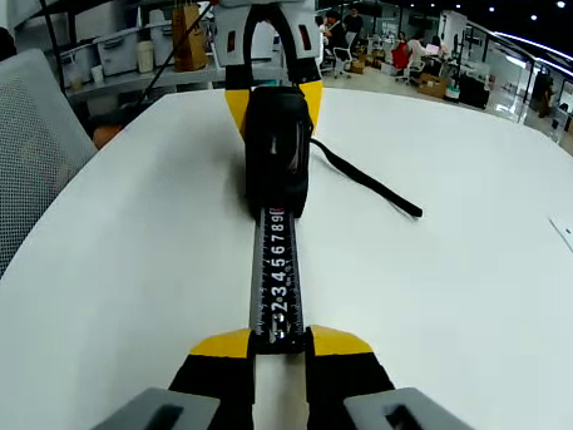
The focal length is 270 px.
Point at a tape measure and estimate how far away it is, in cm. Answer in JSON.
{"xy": [277, 325], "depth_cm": 11.9}
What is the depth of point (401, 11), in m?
4.591
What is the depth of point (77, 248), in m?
0.166
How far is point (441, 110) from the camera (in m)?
0.512
